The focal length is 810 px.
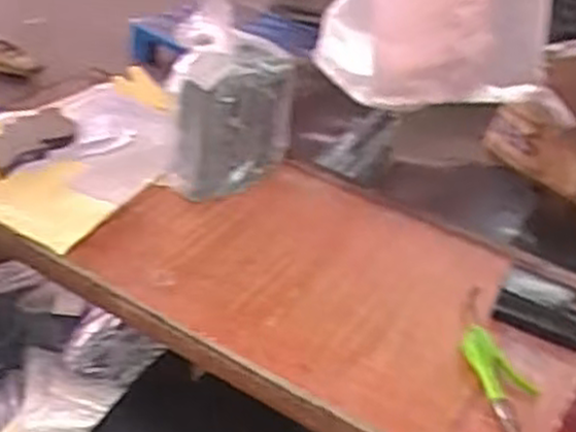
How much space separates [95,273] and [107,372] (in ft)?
1.301

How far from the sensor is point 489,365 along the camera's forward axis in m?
1.042

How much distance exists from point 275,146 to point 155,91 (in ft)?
1.028

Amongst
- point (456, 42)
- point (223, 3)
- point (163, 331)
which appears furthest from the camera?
point (223, 3)

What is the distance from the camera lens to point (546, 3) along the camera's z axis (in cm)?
92.6

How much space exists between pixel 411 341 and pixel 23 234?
56.1cm

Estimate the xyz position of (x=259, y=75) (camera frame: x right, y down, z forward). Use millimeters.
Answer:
(-43, -207, 1200)

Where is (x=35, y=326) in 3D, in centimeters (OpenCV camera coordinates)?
(-48.0, 21.0, 151.4)

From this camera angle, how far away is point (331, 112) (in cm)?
229.3

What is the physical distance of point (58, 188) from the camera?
1.236m

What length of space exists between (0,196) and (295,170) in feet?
1.584

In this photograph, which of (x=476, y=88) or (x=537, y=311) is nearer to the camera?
(x=476, y=88)

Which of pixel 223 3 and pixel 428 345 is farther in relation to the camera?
pixel 223 3

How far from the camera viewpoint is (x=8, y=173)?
1.237 metres

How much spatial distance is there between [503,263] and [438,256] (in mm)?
94

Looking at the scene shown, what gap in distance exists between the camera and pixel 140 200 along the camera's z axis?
122.7 cm

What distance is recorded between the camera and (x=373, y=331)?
3.559ft

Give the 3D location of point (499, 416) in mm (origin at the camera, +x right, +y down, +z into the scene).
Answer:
(250, 237, 967)

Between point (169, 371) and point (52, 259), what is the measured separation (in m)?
0.407

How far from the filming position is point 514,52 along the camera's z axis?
0.936m

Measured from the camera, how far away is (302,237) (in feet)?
4.098

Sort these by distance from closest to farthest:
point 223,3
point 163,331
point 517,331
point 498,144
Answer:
point 163,331 < point 517,331 < point 223,3 < point 498,144

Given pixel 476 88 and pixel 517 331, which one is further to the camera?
pixel 517 331
